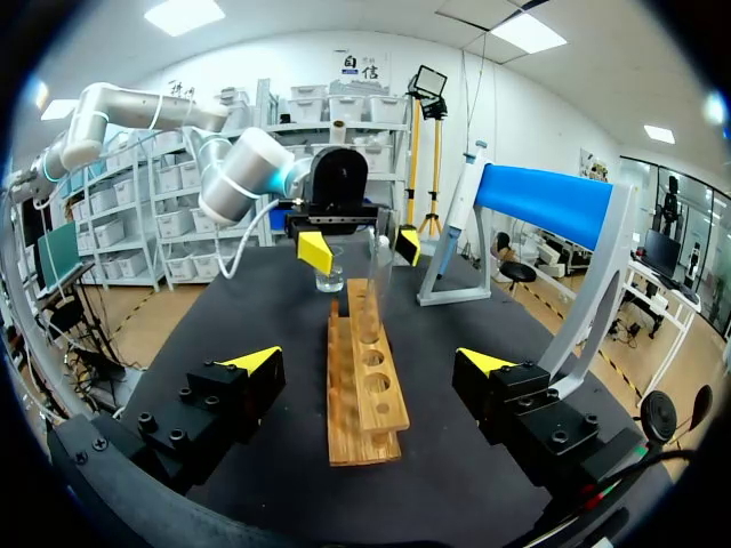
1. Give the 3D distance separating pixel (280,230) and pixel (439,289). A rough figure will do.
160 cm.
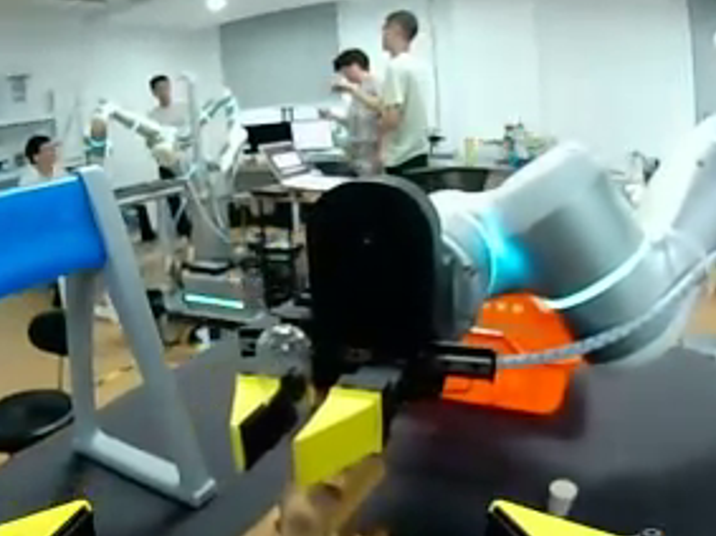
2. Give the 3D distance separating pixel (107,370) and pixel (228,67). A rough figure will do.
486 cm.
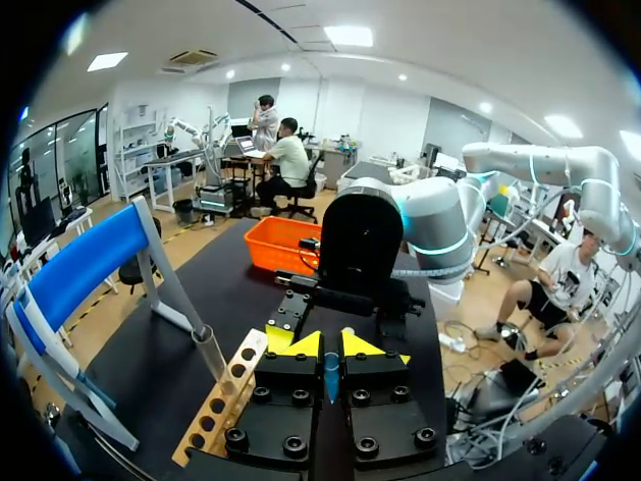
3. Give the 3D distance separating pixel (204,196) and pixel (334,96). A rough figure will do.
374 cm.
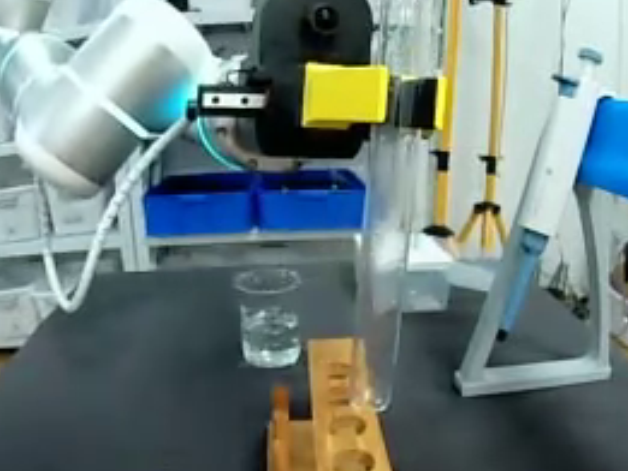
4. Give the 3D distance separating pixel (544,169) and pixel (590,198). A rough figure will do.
9 cm.
